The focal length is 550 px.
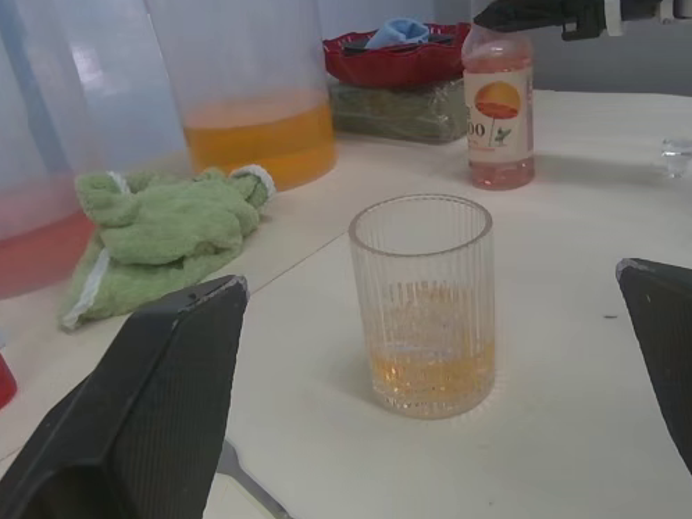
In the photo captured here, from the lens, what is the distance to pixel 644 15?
399mm

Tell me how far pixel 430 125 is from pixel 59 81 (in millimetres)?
372

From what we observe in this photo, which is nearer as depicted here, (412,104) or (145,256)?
(145,256)

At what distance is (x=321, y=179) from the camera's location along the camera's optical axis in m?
0.590

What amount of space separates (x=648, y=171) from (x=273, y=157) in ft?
1.182

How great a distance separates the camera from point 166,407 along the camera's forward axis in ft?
0.228

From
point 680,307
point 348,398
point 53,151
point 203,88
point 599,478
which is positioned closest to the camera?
point 680,307

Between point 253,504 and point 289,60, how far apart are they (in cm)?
40.5

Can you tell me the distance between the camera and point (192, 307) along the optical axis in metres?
0.079

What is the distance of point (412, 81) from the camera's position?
615mm

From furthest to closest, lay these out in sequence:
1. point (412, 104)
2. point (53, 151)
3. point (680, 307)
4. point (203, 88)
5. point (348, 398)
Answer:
point (412, 104)
point (203, 88)
point (53, 151)
point (348, 398)
point (680, 307)

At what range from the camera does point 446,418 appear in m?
0.273

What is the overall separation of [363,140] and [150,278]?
35.6 centimetres

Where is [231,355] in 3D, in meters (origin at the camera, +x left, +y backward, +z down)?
(0.019, -0.092, 0.016)

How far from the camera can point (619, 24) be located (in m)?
0.404

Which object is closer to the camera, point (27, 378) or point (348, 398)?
point (348, 398)

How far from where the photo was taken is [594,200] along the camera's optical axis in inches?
17.88

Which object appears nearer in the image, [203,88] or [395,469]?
[395,469]

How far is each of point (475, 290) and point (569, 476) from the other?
88 mm

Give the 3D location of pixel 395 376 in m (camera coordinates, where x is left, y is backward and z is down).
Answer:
(-0.024, -0.270, 0.057)

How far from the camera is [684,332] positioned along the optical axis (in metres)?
0.077

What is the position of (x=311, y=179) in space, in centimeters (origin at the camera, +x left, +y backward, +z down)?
(3.6, -58.7, -8.5)

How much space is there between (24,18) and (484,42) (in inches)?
13.96
